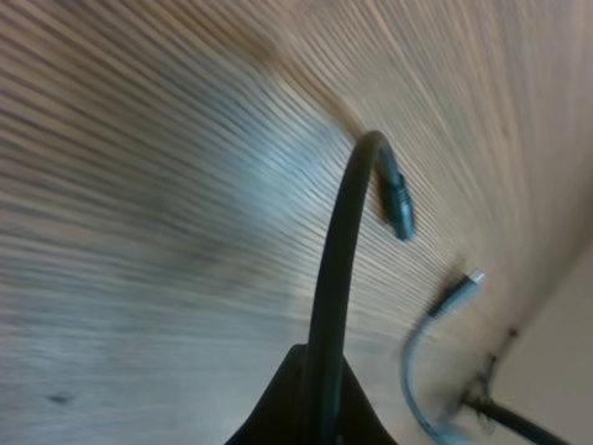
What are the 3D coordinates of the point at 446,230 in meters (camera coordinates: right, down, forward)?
(0.093, 0.005, 0.243)

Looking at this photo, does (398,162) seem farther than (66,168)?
Yes

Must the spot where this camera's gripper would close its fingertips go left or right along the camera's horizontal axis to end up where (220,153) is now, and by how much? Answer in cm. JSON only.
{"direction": "left", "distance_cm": 2.5}

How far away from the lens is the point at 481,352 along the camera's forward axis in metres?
0.579

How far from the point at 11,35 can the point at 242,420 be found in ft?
0.603

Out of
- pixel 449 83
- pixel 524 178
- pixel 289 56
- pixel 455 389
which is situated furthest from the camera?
pixel 455 389

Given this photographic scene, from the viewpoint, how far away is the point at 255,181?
0.124 m

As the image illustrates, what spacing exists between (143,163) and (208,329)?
2.78 inches

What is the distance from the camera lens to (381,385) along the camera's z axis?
1.069 feet

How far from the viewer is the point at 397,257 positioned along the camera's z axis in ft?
0.715

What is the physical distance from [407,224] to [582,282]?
85.5cm

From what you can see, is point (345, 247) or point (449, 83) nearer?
point (345, 247)

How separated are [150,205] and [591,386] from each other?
0.964 metres

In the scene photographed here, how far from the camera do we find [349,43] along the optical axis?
0.390 ft

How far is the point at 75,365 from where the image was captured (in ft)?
0.382

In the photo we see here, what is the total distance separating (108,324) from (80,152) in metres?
0.053

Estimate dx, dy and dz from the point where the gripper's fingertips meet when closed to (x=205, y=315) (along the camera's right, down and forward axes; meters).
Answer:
(-0.036, -0.002, 0.046)

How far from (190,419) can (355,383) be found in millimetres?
123

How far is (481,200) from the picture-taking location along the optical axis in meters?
0.257

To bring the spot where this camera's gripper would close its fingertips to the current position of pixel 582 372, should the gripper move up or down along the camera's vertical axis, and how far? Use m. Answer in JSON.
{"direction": "down", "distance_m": 0.272}

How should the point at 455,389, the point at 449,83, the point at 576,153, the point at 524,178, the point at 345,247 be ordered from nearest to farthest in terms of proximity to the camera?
the point at 345,247 < the point at 449,83 < the point at 524,178 < the point at 576,153 < the point at 455,389

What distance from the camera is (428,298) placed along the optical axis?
0.288m

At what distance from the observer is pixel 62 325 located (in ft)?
0.351

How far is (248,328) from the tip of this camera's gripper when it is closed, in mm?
71

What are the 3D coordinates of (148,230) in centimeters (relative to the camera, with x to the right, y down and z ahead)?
(-3.9, 0.2, 10.9)

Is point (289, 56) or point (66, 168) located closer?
point (66, 168)

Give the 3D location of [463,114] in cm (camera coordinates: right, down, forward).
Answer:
(7.9, -5.1, 18.5)
